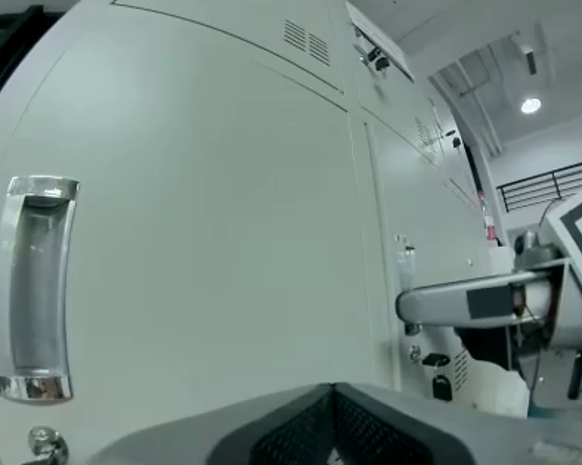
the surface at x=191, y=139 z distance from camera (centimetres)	13.6
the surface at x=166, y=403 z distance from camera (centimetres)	8.6
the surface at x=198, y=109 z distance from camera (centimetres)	14.4
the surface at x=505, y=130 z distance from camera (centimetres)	401.0
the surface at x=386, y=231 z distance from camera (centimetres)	21.6
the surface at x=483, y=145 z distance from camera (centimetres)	449.8
